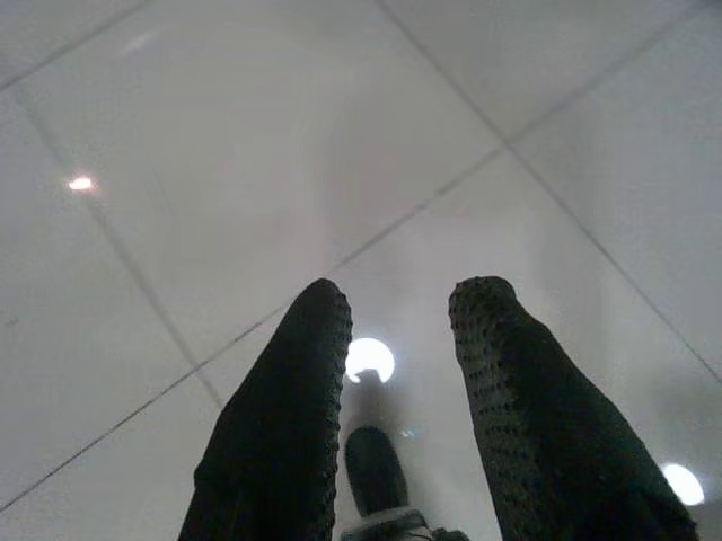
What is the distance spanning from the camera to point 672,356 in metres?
0.610

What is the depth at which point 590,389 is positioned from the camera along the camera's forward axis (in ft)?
0.214

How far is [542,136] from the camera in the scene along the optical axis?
2.227ft

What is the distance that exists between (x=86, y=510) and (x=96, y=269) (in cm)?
31.1

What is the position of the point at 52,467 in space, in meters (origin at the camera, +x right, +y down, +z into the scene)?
(-0.403, 0.256, 0.590)

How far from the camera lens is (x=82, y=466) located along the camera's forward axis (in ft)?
1.945

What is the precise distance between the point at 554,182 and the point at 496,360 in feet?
2.145

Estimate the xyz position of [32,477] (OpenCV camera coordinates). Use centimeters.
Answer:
(-42.4, 26.5, 58.4)

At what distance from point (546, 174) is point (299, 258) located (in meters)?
0.375

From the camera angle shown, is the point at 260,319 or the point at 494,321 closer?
the point at 494,321

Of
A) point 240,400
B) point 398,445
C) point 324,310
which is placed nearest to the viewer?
point 240,400

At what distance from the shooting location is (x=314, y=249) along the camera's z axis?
0.646m

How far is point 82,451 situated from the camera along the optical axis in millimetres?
599

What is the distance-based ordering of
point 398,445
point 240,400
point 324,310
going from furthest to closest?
point 398,445
point 324,310
point 240,400

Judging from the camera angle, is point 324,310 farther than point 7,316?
No

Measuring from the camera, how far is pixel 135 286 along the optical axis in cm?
63.0

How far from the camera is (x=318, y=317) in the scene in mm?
85

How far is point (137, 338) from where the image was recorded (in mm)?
618

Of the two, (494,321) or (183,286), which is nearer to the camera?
(494,321)

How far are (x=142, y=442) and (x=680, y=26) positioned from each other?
1.093 m

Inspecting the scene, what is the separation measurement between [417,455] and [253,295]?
30.5 centimetres

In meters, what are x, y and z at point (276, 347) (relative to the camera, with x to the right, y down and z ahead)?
(-0.015, 0.013, 0.076)

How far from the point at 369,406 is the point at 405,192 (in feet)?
0.982
